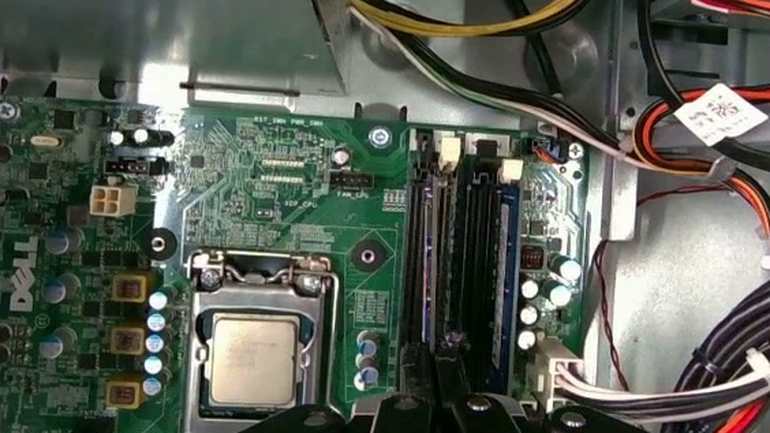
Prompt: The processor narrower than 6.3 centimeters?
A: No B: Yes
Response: B: Yes

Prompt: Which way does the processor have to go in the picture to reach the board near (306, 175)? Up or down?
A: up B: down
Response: A: up

